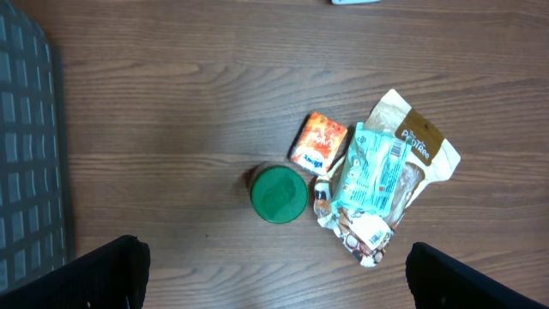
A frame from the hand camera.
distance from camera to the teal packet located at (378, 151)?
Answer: 0.372 meters
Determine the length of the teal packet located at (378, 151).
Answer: 0.109 meters
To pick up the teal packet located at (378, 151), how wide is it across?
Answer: 0.073 meters
